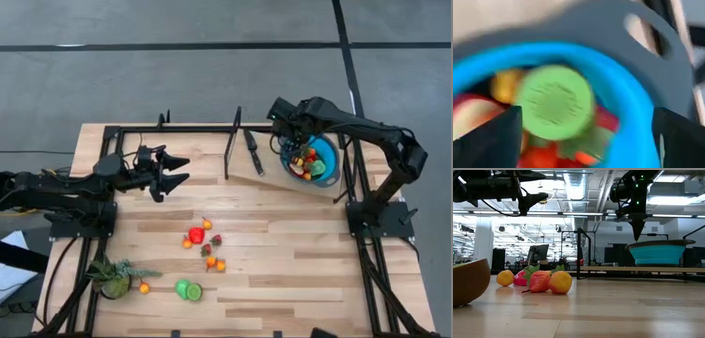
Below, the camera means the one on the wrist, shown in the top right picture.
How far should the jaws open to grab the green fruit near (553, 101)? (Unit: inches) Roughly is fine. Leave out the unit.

2

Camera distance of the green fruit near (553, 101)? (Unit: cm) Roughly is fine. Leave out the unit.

16

